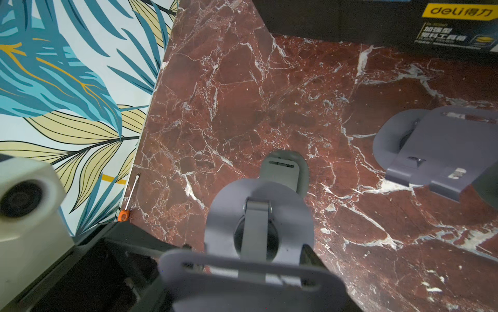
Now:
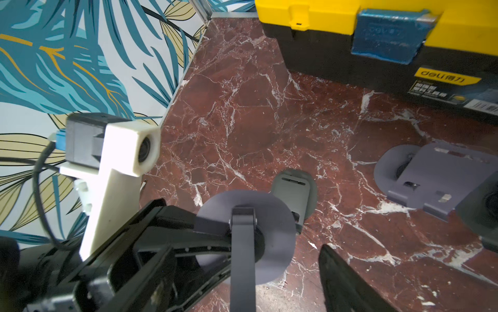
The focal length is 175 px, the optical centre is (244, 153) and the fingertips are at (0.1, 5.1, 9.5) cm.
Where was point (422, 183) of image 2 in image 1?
[428, 158]
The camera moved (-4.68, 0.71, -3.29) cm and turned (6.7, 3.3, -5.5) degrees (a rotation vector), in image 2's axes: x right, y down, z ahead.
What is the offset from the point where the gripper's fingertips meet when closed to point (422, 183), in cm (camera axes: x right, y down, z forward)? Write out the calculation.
In image 1: (428, 158)
Lens distortion: small
Without the rotation = (428, 158) rotated by (-6.7, -3.3, 5.5) degrees = (408, 194)
Disparity in x = 408 − 422 = -14 px
Pixels from centre = 408 − 244 = 164 px
Depth = (focal length × move right − pixels from centre × move ahead) / disparity = (175 × (-4.68) − 164 × (-3.29)) / (-14) = (-819 − (-539.56)) / (-14) = -279.44 / (-14) = 20.0 cm
Right of the camera ≈ 20.3 cm
Down from the camera ≈ 3.1 cm
From the fingertips = (right, down, depth) − fingertips = (20.3, 3.1, 20.0) − (0.1, 5.1, 9.5) = (20.2, -2.0, 10.5) cm
Between the fingers? no
